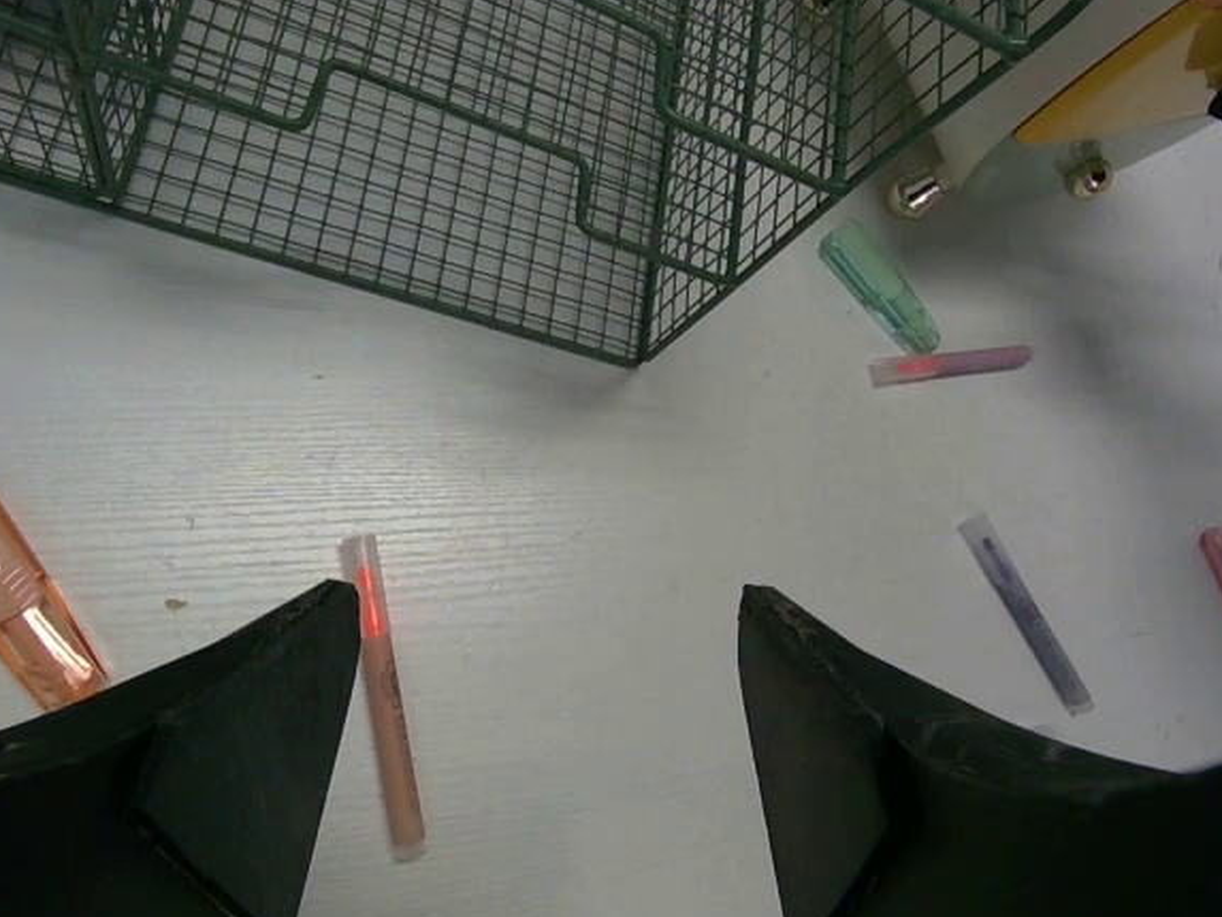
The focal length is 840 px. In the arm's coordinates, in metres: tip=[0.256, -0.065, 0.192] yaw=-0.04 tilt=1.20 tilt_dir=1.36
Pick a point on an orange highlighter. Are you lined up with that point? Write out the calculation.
Orange highlighter: at (361, 549)
Spot straight below the gripper: (366, 676)
Offset right in the image ≈ -0.006 m
Offset up in the image ≈ 0.048 m
Image right, in the arm's axes = (cos(yaw), sin(yaw)) = (cos(-0.04), sin(-0.04)) = (0.999, -0.040)
Image up, in the arm's axes = (-sin(yaw), cos(yaw)) = (0.040, 0.999)
Move = offset right × image right + offset up × image up = -0.006 × (0.999, -0.040) + 0.048 × (0.040, 0.999) = (-0.004, 0.048) m
New position = tip + move = (0.256, -0.065) + (-0.004, 0.048) = (0.252, -0.017) m
Length of the move = √((-0.004)² + 0.048²) = 0.048 m
Lined up (within 0.02 m)? 0.048 ≥ 0.02, so no
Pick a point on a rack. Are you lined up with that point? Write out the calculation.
Rack: at (346, 122)
Spot straight below the gripper: (366, 676)
Offset right in the image ≈ -0.027 m
Offset up in the image ≈ 0.234 m
Image right, in the arm's axes = (cos(yaw), sin(yaw)) = (cos(-0.04), sin(-0.04)) = (0.999, -0.040)
Image up, in the arm's axes = (-sin(yaw), cos(yaw)) = (0.040, 0.999)
Move = offset right × image right + offset up × image up = -0.027 × (0.999, -0.040) + 0.234 × (0.040, 0.999) = (-0.018, 0.235) m
New position = tip + move = (0.256, -0.065) + (-0.018, 0.235) = (0.238, 0.170) m
Length of the move = √((-0.018)² + 0.235²) = 0.236 m
Lined up (within 0.02 m)? 0.236 ≥ 0.02, so no
